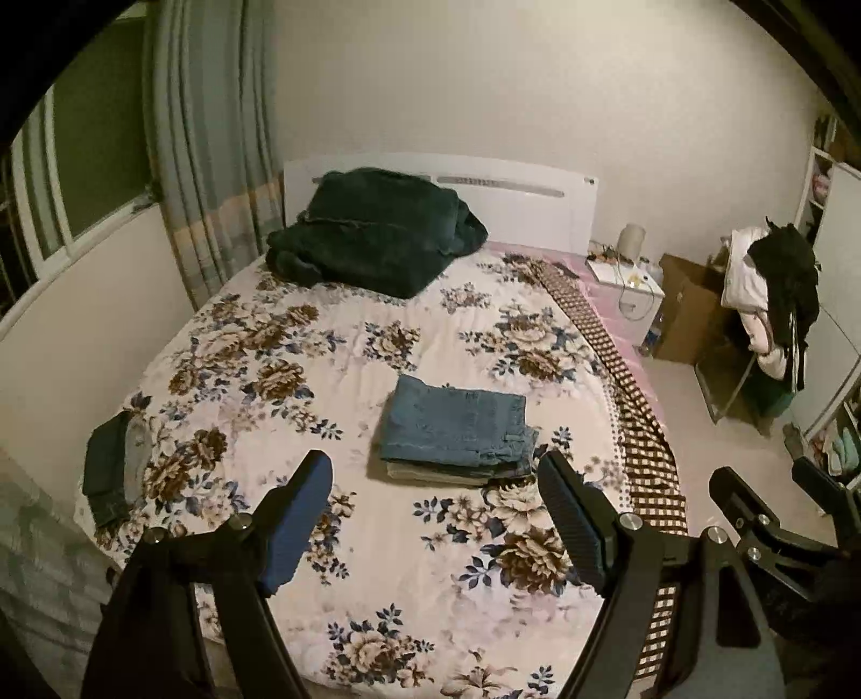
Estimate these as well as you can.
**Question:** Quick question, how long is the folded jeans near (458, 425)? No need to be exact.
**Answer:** About 32 cm

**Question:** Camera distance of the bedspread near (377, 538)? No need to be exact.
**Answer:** About 62 cm

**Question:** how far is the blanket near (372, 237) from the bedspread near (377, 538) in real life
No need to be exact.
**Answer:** About 116 cm

